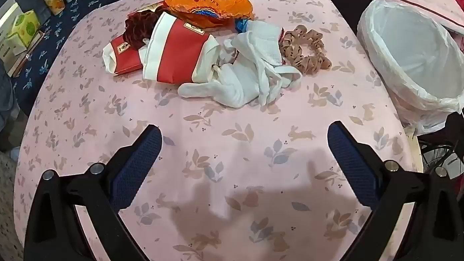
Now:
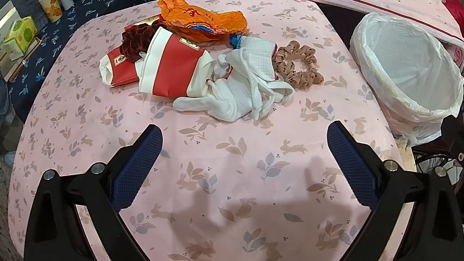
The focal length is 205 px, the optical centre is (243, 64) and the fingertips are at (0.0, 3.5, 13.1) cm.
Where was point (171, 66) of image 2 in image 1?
[175, 52]
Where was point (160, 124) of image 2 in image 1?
[165, 111]
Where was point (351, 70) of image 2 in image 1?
[358, 55]
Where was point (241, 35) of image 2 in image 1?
[247, 20]
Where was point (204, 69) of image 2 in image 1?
[209, 54]
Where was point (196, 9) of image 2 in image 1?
out of view
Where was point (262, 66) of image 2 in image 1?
[269, 51]
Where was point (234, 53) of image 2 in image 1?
[240, 37]
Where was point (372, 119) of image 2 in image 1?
[380, 105]
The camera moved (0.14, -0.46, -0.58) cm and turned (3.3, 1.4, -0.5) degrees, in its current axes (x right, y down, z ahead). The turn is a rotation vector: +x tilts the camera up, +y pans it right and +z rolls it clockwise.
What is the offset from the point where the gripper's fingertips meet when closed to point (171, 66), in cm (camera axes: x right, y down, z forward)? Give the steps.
Match in image 1: (175, 52)
Lens distortion: small
Corrected for the turn = (175, 52) rotated by (-3.3, -1.4, 0.5) degrees = (170, 63)
Disparity in y = 63 - 66 = -3 px, too small to triangulate
Depth ≈ 24.4 cm
Right of the camera ≈ -8.9 cm
Down from the camera ≈ 0.3 cm
Offset = (right, down, depth) - fingertips = (-8.9, 0.3, 24.4) - (0.0, 3.5, 13.1) = (-8.9, -3.2, 11.3) cm
Would the fingertips close on that exact spot? no
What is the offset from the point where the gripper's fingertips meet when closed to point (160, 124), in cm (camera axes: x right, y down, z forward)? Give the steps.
Match in image 1: (165, 111)
Lens distortion: too large to triangulate
Depth ≈ 24.3 cm
Right of the camera ≈ -10.7 cm
Down from the camera ≈ 7.8 cm
Offset = (right, down, depth) - fingertips = (-10.7, 7.8, 24.3) - (0.0, 3.5, 13.1) = (-10.7, 4.3, 11.2) cm
Would the fingertips close on that exact spot? no
